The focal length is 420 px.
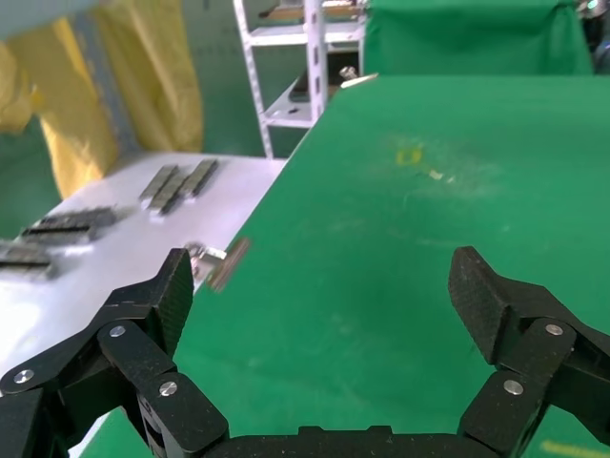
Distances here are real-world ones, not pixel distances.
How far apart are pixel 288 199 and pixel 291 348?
8.95 inches

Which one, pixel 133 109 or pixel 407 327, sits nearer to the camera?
pixel 407 327

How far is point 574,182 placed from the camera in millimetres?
507

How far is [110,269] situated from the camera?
0.59m

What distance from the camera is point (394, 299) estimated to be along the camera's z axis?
40.5cm

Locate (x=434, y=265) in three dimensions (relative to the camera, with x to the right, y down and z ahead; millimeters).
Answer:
(133, 38, 433)

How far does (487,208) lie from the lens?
1.613 ft

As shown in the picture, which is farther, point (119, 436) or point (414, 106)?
point (414, 106)

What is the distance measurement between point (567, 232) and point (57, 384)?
491 mm

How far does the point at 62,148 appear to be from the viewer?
763 mm

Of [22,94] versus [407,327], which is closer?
[407,327]

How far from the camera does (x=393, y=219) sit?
49.5 centimetres

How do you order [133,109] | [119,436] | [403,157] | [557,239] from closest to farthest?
[119,436] < [557,239] < [403,157] < [133,109]

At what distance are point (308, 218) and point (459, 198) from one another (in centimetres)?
18.6

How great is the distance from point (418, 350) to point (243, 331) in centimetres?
16.1

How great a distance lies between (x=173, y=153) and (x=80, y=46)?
0.24 metres

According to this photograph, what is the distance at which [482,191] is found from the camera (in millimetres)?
516

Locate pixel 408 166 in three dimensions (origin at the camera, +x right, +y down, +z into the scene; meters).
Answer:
(0.141, -0.086, 0.575)

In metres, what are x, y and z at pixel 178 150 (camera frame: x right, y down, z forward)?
(-0.273, -0.169, 0.887)

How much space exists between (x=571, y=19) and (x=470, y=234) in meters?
1.29

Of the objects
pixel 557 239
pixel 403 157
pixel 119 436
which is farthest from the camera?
pixel 403 157

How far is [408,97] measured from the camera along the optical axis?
73.0 centimetres

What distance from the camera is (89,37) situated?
0.71 metres
